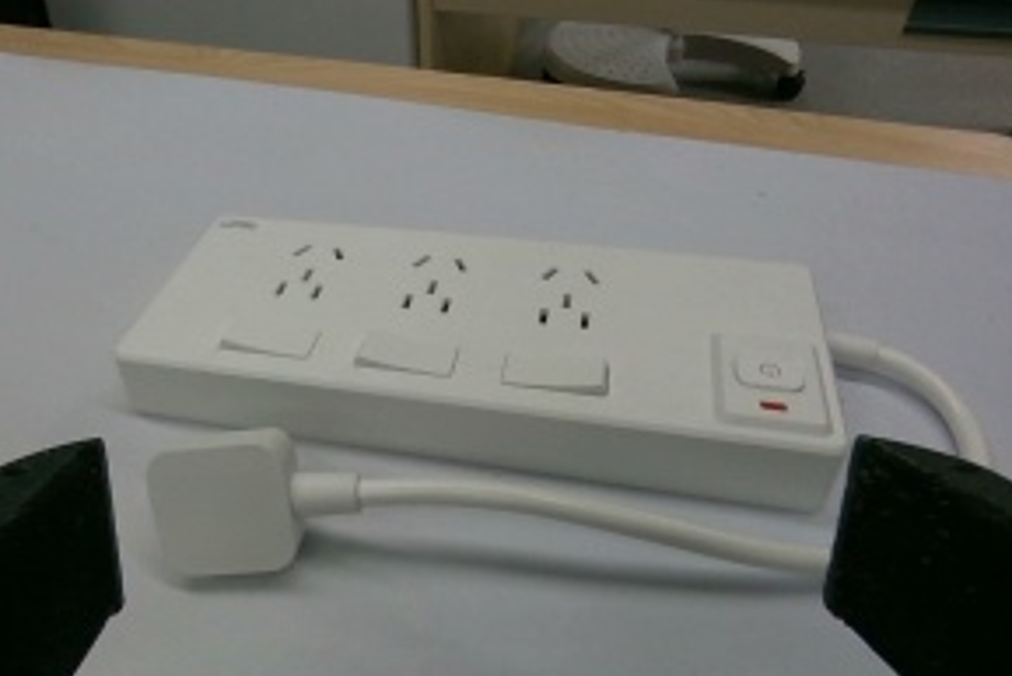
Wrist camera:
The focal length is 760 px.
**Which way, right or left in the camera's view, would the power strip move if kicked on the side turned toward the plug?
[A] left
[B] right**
[B] right

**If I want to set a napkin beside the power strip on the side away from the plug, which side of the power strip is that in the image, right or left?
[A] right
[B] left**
[A] right

